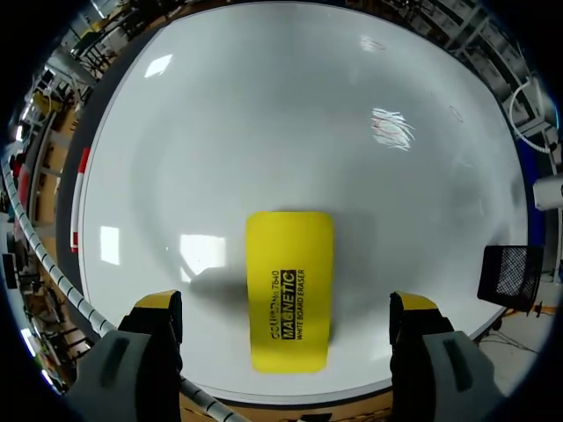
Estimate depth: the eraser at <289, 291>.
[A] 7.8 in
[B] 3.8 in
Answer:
B
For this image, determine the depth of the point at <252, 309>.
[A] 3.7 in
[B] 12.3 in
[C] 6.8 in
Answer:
A
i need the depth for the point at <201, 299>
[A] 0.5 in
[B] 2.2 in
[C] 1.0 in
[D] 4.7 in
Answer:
D
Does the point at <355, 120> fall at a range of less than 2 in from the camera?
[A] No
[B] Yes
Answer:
A
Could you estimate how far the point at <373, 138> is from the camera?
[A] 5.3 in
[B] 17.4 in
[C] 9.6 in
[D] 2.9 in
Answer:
A
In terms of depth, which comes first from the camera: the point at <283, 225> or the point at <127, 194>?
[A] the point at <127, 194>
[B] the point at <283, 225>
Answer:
B
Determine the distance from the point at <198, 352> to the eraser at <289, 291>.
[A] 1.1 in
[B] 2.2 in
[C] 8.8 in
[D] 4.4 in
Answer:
D
